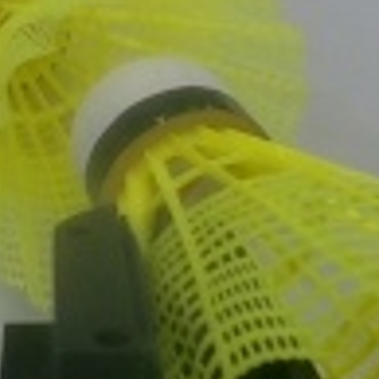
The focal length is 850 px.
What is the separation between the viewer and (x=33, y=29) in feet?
0.512

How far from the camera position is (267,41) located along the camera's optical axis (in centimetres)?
16.8

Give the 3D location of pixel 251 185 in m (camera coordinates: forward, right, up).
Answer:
(0.100, 0.007, 0.000)

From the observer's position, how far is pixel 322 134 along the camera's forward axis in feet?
0.629

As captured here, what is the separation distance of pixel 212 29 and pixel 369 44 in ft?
0.188

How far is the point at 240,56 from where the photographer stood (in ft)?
0.549

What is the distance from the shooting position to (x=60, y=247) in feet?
0.303

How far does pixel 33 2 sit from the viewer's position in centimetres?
16.2

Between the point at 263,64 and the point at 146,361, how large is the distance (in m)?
0.103

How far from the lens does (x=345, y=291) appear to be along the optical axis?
0.092m

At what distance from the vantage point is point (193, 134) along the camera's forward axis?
114mm

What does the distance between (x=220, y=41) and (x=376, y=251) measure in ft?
0.265

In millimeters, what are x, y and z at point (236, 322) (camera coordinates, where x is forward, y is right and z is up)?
(84, 4, -13)

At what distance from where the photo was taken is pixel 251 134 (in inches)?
4.56

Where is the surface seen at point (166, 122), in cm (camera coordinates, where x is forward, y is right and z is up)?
(11.7, -0.4, 0.9)
